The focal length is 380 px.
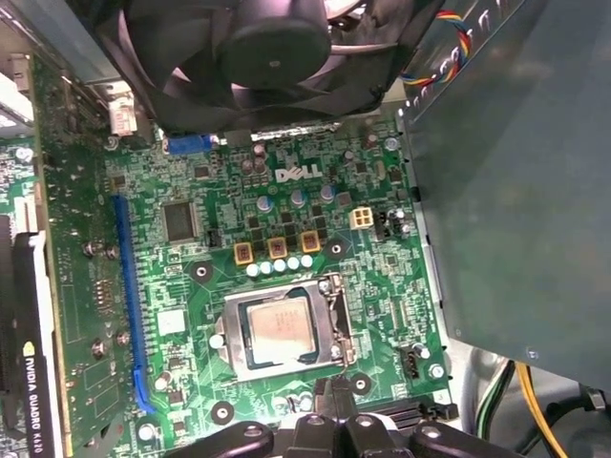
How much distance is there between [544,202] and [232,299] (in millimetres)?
151

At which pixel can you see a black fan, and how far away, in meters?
(266, 49), 0.114 meters

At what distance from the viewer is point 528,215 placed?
0.140 m

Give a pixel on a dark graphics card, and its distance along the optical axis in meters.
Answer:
[24, 372], 0.128 meters

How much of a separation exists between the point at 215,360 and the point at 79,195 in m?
0.105

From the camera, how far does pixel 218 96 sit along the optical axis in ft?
0.490

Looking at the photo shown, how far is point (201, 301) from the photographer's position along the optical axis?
20.4 cm

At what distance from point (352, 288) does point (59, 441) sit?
145 millimetres

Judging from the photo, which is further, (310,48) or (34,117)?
(34,117)

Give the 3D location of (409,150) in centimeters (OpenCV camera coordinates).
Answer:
(6.4, -5.2, 23.4)

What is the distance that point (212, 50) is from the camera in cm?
11.9

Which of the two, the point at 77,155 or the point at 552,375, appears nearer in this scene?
the point at 77,155

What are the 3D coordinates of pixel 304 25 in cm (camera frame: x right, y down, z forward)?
(-0.1, -6.0, 10.9)

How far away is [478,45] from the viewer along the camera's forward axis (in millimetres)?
150

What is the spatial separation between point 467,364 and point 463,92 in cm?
15.3

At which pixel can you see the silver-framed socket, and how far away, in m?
(336,320), 0.207 m

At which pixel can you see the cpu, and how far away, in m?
(280, 329), 0.200 m

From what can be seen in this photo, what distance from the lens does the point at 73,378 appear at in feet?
0.432

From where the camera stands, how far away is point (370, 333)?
0.211 m

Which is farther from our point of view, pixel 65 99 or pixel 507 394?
pixel 507 394

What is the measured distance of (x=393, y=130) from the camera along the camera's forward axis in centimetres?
22.6
